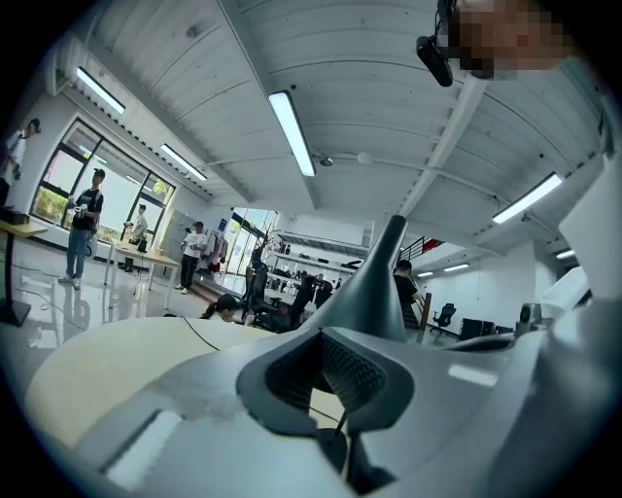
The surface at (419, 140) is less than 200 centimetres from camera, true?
Yes
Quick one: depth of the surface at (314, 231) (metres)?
4.169
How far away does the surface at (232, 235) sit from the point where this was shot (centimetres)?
406.2
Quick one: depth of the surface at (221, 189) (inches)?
116.4
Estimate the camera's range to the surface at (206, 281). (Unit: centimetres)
312.8
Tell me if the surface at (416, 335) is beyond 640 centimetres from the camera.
No
